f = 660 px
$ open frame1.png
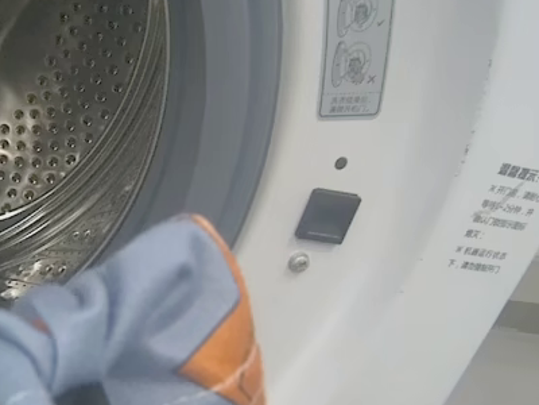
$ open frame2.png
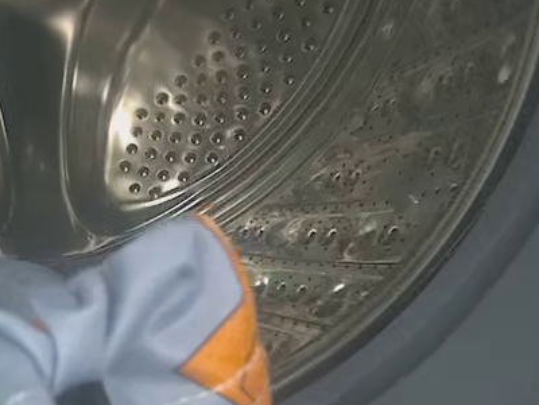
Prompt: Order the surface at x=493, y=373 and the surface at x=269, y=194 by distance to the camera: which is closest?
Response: It looks like the surface at x=493, y=373 is nearer.

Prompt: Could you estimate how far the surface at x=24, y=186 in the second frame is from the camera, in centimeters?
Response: 48.8 centimeters, roughly.

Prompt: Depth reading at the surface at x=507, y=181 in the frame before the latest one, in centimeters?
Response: Approximately 29.5 centimeters.

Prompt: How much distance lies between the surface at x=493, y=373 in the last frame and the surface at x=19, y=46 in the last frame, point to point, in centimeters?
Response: approx 36.0 centimeters

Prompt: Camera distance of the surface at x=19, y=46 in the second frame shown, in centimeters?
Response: Looks like 43.5 centimeters.

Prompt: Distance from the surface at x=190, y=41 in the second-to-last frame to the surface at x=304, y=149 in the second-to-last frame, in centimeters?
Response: Estimated: 6.0 centimeters.

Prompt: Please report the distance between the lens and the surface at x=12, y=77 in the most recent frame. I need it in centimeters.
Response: The surface at x=12, y=77 in the most recent frame sits about 44.4 centimeters away.

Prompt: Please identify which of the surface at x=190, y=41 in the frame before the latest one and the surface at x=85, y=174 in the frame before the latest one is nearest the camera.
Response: The surface at x=190, y=41 in the frame before the latest one sits closer.

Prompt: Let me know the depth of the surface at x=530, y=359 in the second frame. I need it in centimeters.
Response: Estimated at 19.3 centimeters.

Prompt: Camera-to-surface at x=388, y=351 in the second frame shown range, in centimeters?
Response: Its depth is about 23.9 centimeters.

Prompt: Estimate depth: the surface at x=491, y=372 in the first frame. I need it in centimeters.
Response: Around 134.3 centimeters.

